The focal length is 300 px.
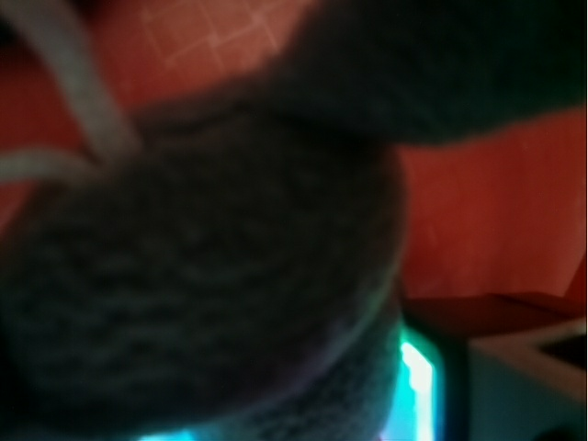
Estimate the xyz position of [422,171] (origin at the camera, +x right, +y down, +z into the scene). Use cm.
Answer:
(3.2, -1.2, 6.7)

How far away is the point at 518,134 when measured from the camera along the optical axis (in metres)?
0.066

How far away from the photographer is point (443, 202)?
0.228 ft

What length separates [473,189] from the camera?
69 mm

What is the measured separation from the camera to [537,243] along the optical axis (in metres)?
0.075

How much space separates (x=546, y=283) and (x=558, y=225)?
17 mm

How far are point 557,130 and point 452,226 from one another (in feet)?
0.116

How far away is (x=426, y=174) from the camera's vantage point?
67mm

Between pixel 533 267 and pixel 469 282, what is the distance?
0.020 m

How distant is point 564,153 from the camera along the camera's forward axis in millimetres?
68

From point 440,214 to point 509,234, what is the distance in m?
0.021

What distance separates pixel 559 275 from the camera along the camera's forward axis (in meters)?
0.079

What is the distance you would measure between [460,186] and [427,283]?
2.5 centimetres

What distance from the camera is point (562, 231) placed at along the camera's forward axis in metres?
0.074

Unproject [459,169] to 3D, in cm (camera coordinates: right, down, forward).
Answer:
(4.1, -1.3, 6.8)

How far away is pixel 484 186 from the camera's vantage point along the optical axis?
6.9 cm

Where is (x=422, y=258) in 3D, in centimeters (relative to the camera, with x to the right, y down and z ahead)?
(3.5, 0.8, 7.3)
